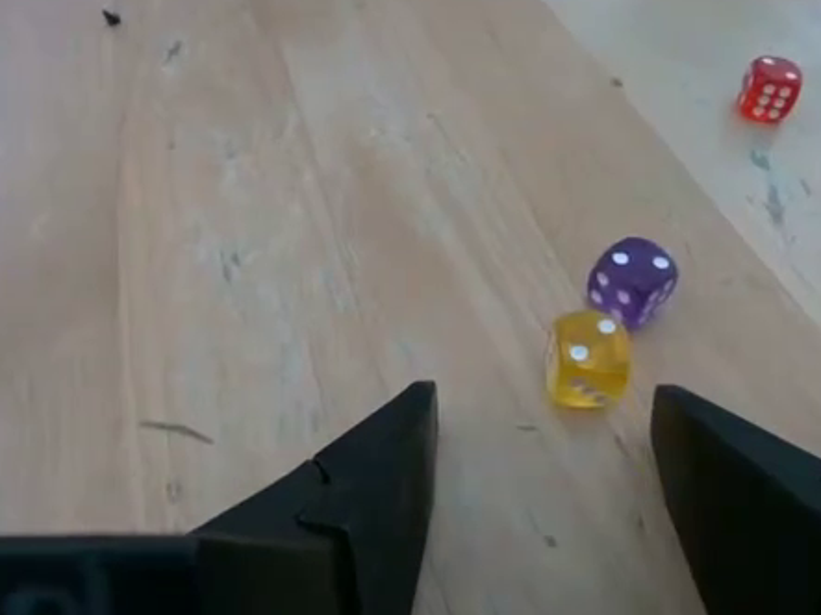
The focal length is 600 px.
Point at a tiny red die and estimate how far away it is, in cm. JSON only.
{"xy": [771, 82], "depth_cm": 16.3}
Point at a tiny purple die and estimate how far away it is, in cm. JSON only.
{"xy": [636, 275], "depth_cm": 11.7}
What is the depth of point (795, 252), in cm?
14.3
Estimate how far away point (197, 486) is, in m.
0.101
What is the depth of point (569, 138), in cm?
16.2
